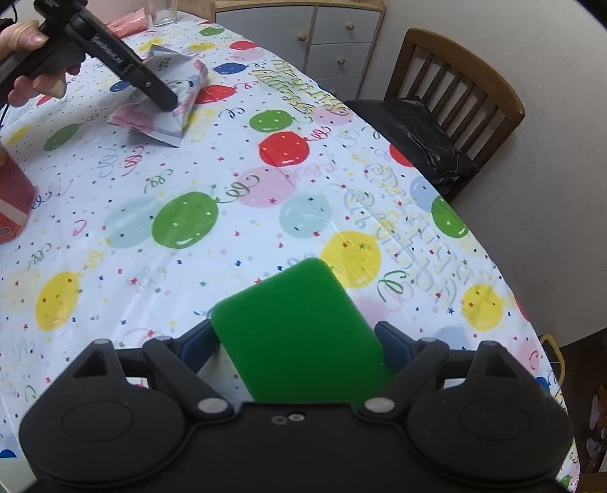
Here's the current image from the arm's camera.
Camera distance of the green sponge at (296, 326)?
Around 5.0 inches.
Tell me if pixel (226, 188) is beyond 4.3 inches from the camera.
yes
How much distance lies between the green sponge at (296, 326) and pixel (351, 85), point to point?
approx 39.4 inches
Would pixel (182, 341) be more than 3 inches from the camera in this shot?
yes
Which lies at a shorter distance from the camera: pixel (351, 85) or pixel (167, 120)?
It looks like pixel (167, 120) is nearer.
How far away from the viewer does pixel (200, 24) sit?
It's about 14.8 inches away.
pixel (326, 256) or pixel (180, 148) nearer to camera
Pixel (326, 256).
